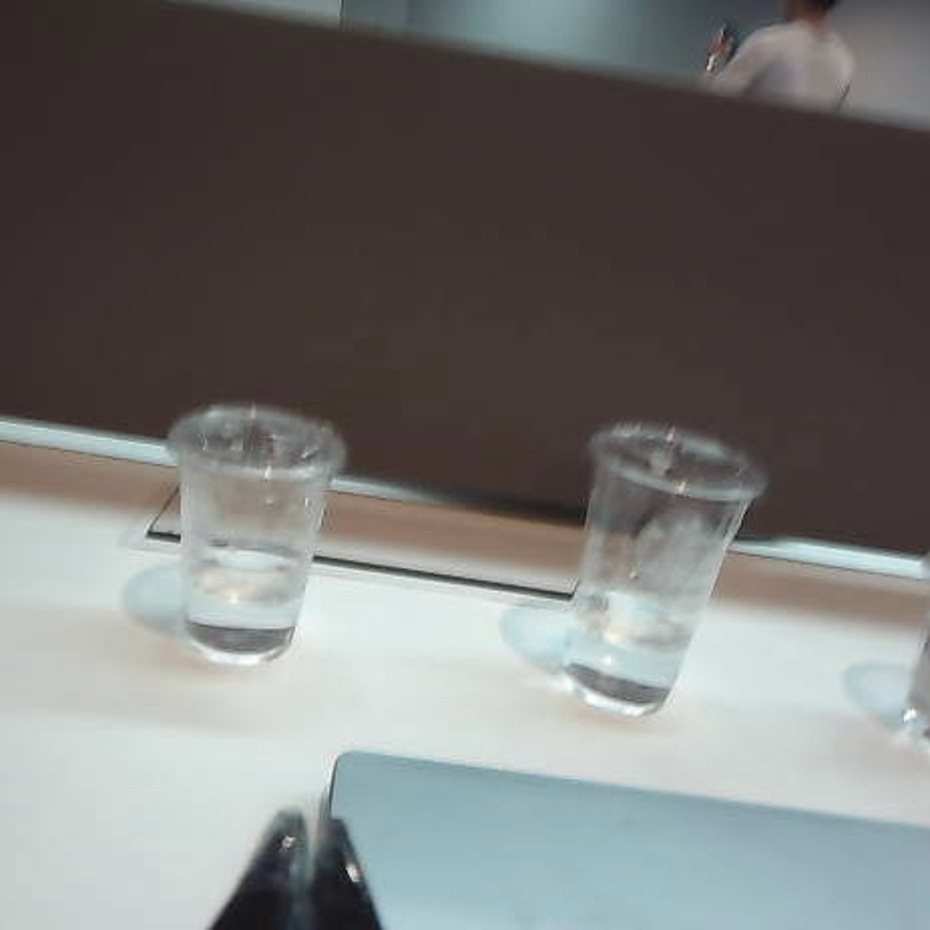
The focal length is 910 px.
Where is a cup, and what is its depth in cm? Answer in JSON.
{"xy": [258, 467], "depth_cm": 46.1}
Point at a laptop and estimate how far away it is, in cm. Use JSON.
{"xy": [491, 864], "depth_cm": 37.3}
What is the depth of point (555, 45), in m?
3.80
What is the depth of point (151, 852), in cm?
37.7
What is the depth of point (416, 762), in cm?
42.4
